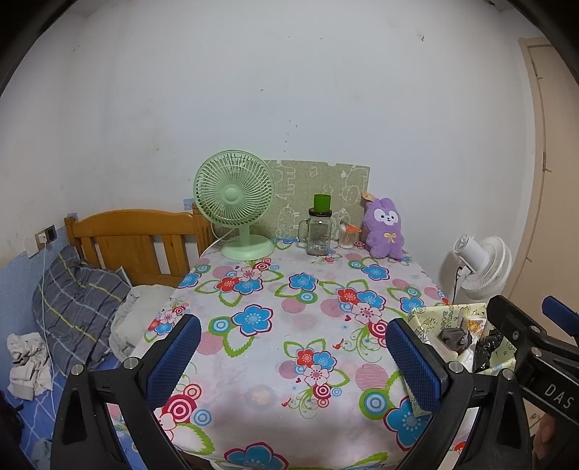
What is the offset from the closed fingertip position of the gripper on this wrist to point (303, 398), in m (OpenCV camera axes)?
(0.018, 0.179, 0.146)

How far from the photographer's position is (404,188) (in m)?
0.741

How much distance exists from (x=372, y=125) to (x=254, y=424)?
863 millimetres

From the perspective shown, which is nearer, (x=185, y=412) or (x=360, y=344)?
(x=185, y=412)

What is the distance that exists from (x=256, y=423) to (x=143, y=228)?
847 millimetres

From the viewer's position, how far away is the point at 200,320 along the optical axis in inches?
16.48

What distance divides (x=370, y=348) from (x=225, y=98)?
83.6 cm

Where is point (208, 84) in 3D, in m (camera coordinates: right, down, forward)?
(-0.293, -0.596, 0.578)

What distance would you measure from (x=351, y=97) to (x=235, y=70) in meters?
0.415

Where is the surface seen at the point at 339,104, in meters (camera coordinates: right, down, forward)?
(0.163, -0.504, 0.623)

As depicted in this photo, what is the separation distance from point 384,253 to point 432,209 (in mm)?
337

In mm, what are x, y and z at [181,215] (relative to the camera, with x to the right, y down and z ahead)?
(-414, -141, 753)

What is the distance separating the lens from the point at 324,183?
0.748 m

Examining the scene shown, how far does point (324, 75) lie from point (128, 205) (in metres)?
0.927

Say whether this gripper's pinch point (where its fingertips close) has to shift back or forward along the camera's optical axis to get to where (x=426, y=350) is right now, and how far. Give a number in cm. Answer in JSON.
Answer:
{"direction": "back", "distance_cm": 5.4}

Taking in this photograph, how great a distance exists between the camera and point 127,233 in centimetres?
78.0

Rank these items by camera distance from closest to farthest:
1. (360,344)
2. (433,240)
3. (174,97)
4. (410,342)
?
1. (410,342)
2. (360,344)
3. (174,97)
4. (433,240)

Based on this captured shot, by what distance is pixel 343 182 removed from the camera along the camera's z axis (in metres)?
0.743

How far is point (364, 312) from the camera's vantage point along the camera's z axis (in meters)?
0.457

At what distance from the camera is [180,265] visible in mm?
848

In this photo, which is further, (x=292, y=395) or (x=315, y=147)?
(x=315, y=147)

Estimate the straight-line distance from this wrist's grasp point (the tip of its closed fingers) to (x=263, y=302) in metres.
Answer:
0.369

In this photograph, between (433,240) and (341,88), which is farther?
(433,240)

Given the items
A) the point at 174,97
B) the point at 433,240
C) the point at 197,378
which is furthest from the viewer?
the point at 433,240

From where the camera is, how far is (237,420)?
0.237m

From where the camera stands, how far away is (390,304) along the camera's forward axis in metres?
0.478

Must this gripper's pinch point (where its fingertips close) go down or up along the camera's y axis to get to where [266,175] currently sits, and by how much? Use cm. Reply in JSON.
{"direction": "up", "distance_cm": 23.2}
